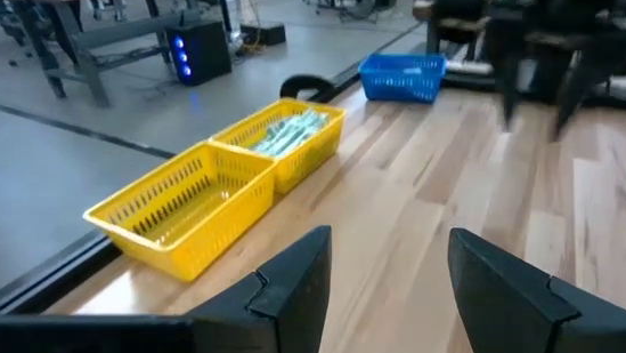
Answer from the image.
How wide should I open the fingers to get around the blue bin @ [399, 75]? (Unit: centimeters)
My estimate is 13.9 centimeters.
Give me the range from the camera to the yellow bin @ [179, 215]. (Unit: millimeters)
412 millimeters, roughly.
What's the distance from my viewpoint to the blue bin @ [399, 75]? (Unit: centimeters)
Its depth is about 65.5 centimeters.
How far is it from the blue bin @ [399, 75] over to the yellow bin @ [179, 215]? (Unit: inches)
Looks like 16.9 inches.
